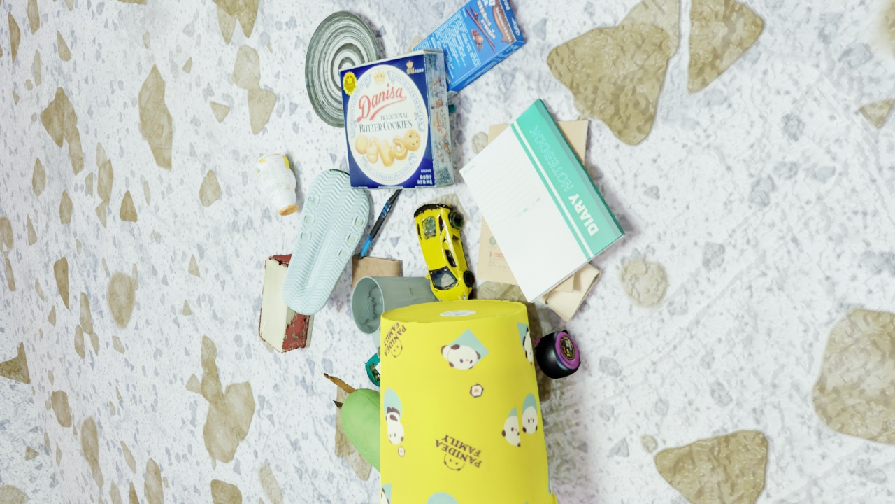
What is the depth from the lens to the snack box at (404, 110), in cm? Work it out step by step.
Edges: (413, 51), (413, 188)
Actual span across the view ≈ 19.5 cm
Apparent span = 188 - 51 = 137 px
Focal length ≈ 640 px
Depth = focal length × actual span / apparent span = 640 × 19.5 / 137 = 91.1 cm
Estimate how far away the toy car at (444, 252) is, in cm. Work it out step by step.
Edges: (435, 203), (454, 300)
Actual span across the view ≈ 14.1 cm
Apparent span = √((454 - 435)² + (300 - 203)²) = 99 px
Depth = focal length × actual span / apparent span = 640 × 14.1 / 99 = 91.2 cm
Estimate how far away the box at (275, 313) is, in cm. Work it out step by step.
Edges: (290, 254), (280, 352)
Actual span across the view ≈ 17.8 cm
Apparent span = √((290 - 280)² + (352 - 254)²) = 99 px
Depth = focal length × actual span / apparent span = 640 × 17.8 / 99 = 115.1 cm
